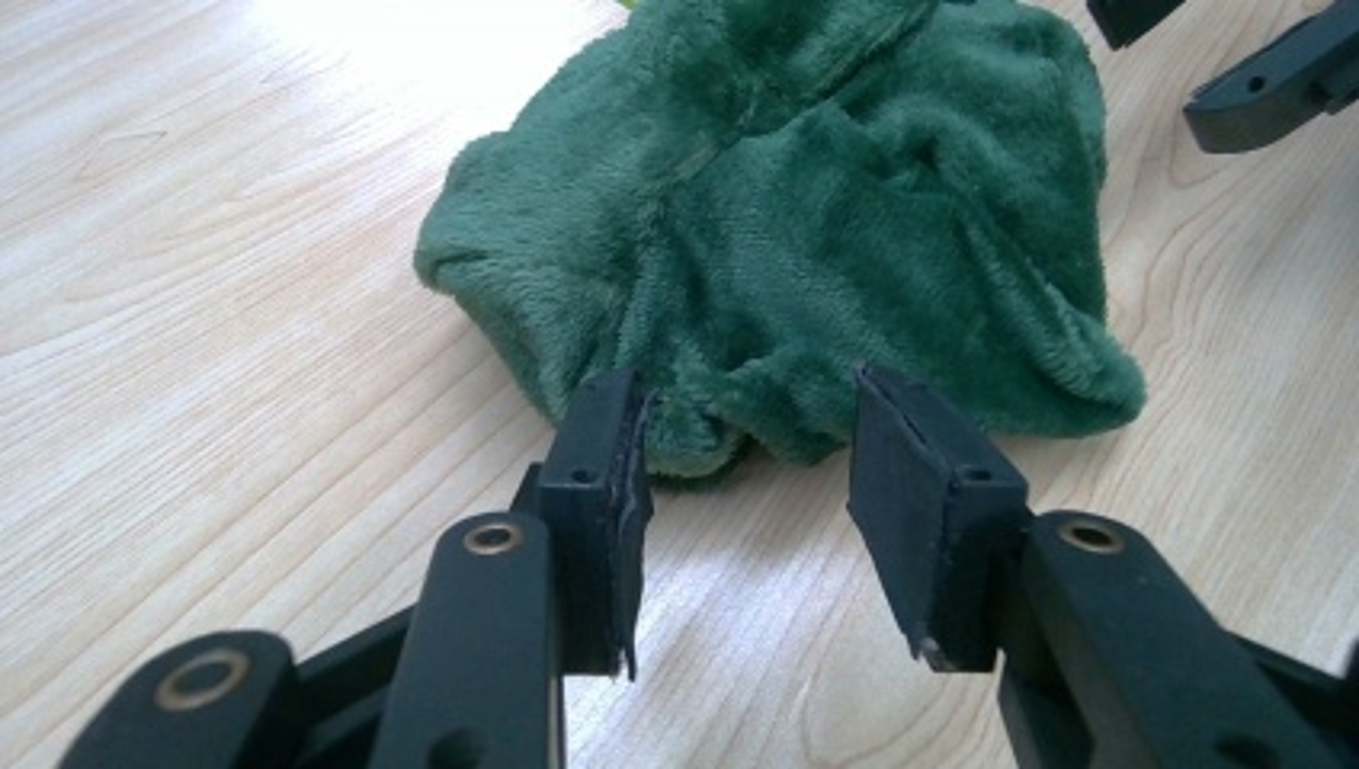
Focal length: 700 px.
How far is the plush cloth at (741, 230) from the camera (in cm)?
15.3
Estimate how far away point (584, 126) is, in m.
0.149
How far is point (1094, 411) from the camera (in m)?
0.146
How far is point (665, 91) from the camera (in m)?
0.151
